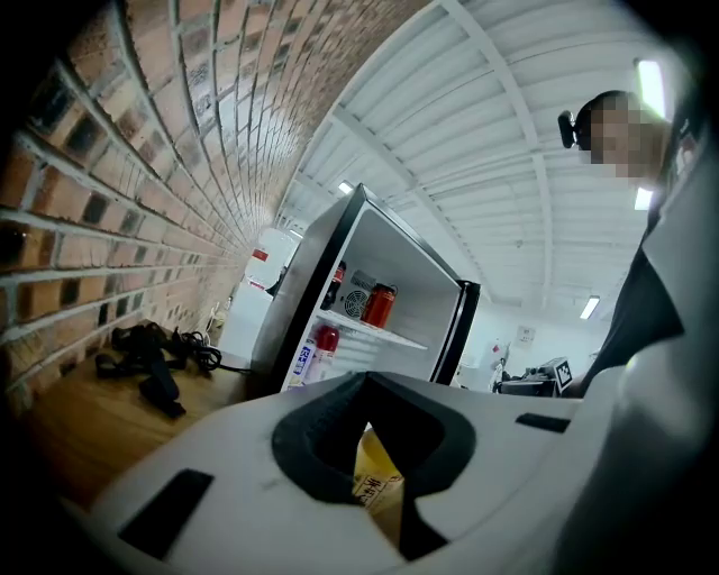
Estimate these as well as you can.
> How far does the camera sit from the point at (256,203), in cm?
115.0 centimeters.
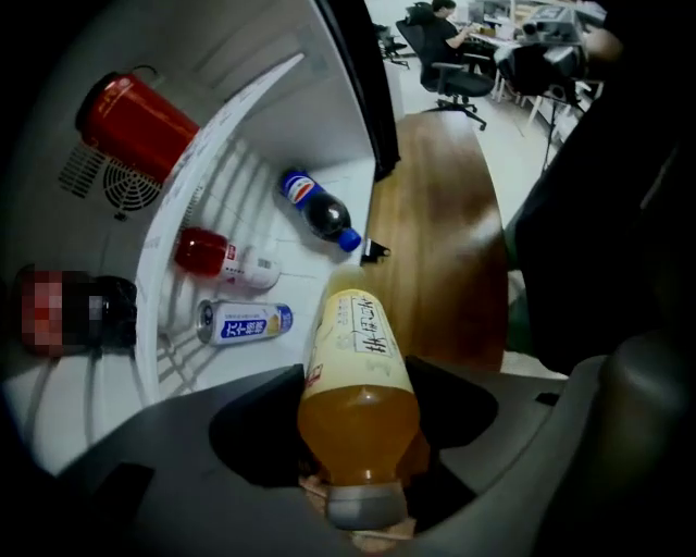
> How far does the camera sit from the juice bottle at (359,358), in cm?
7.1 centimeters.
